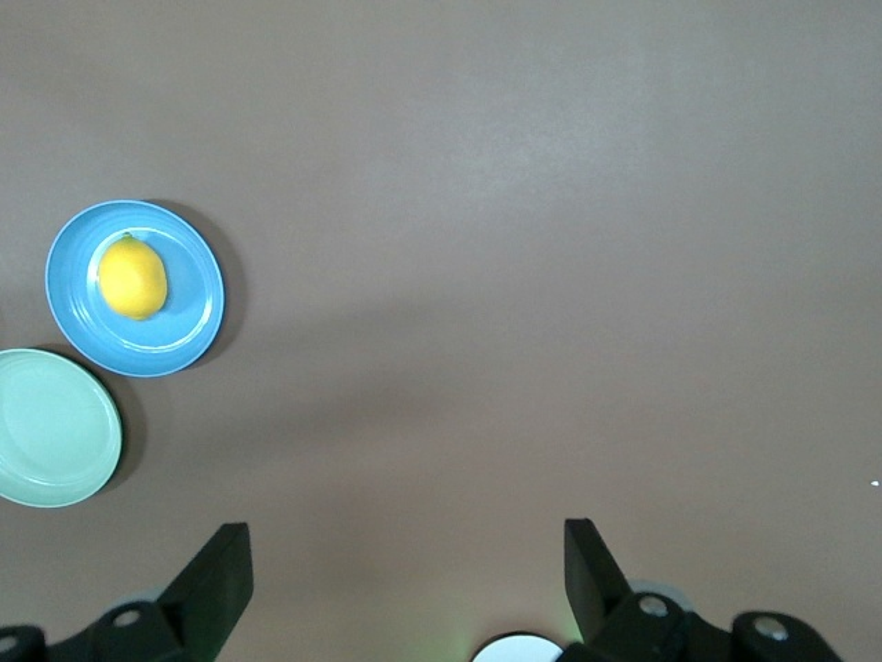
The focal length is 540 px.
- If someone assumed the lemon was exactly as large as the blue plate @ column 157, row 345, would they underestimate or overestimate the size of the lemon? Answer in JSON.
- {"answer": "overestimate"}
- Suppose the lemon gets the label 'smaller item' and the blue plate @ column 157, row 345 gets 'larger item'. Is that labeling mistaken? Answer in JSON.
- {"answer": "no"}
- Looking at a transparency of this image from the side where it reads correctly, is the lemon to the left or right? Answer in JSON.
- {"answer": "left"}
- Could the gripper sweep through the whole left half of the photo and hit the blue plate @ column 157, row 345? Answer in JSON.
- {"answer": "yes"}
- Which side edge of the frame is the lemon farthest from: right or left? Answer in JSON.
- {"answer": "right"}
